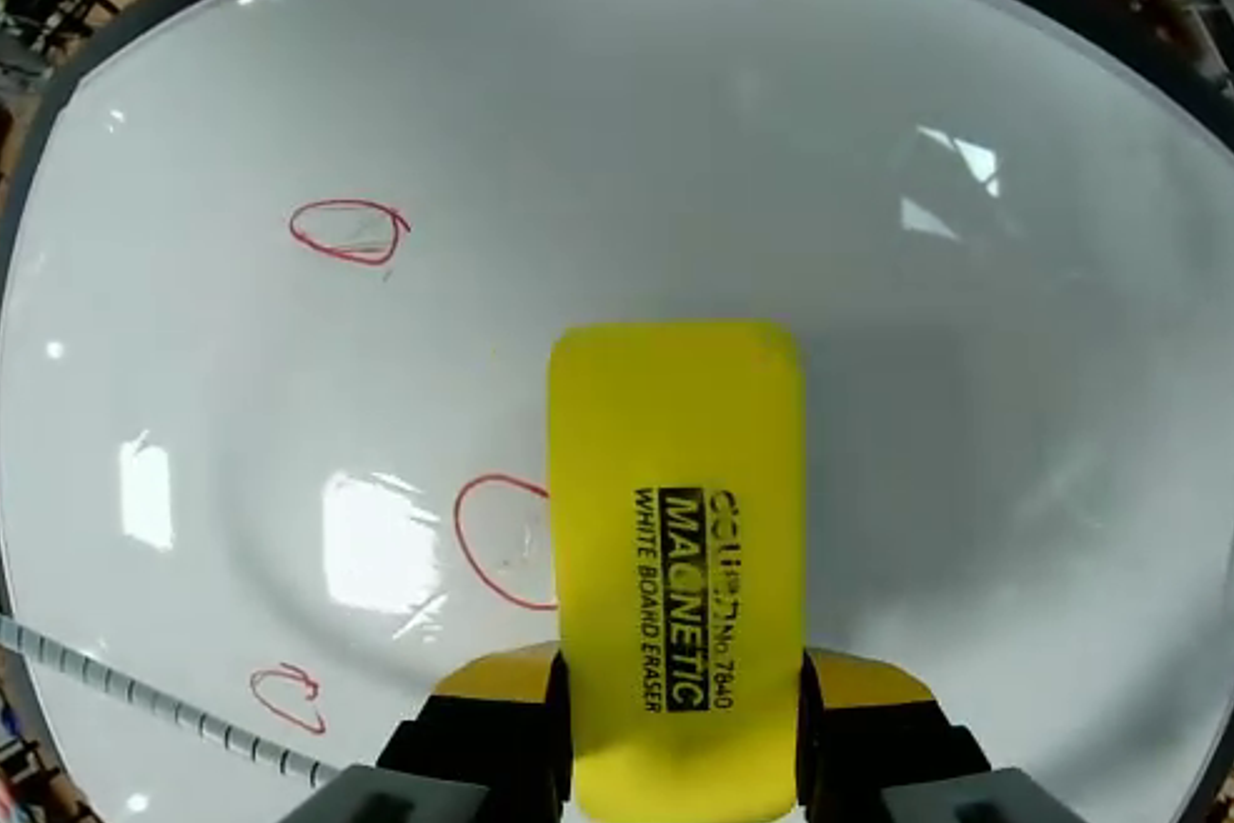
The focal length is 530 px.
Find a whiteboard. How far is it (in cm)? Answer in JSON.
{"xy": [566, 118], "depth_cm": 13.6}
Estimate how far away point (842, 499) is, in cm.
14.2
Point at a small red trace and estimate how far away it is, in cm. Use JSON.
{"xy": [384, 226], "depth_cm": 13.3}
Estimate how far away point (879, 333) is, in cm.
14.2
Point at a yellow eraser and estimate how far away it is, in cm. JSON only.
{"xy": [674, 419], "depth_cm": 9.0}
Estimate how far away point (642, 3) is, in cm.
13.6
